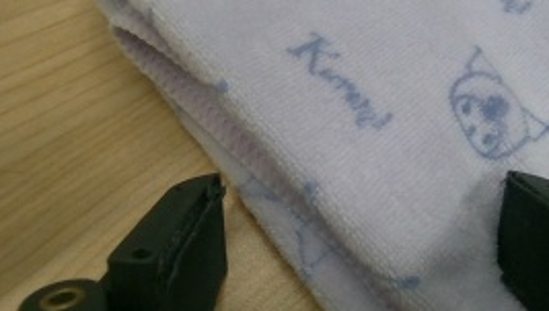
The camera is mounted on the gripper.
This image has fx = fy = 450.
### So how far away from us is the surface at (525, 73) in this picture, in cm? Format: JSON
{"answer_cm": 10.7}

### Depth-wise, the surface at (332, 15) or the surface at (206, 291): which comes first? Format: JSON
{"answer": "surface at (206, 291)"}

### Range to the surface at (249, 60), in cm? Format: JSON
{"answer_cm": 9.5}

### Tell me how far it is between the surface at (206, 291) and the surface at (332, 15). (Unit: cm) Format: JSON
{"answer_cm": 6.7}

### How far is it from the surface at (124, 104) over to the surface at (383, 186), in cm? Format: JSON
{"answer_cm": 7.5}

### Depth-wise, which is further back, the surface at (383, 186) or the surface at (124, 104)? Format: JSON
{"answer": "surface at (124, 104)"}

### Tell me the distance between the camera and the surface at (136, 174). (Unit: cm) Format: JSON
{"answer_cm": 11.5}

